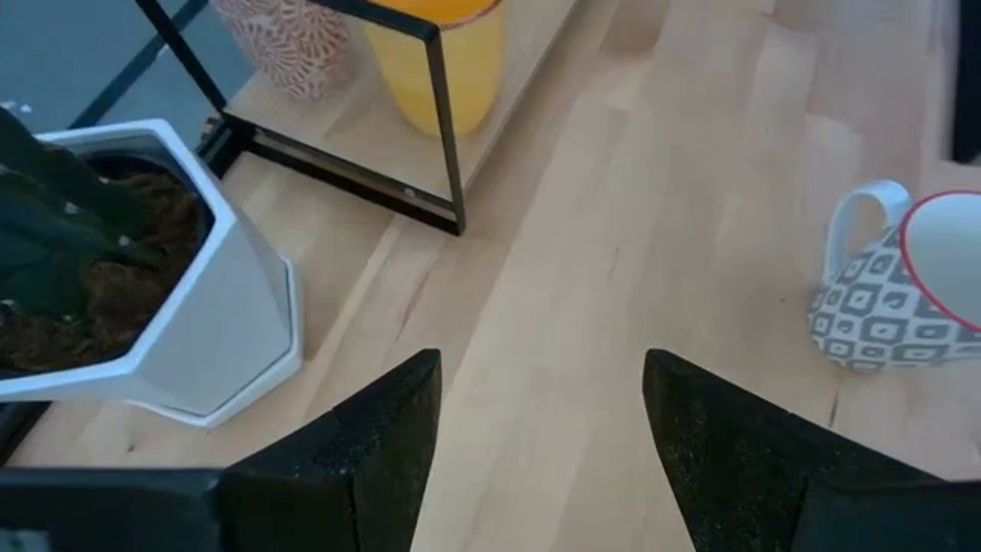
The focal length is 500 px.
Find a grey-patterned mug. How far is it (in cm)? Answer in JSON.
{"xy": [894, 313], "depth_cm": 26.5}
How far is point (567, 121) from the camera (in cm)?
42.4
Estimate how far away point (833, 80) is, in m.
0.443
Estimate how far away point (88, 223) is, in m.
0.197
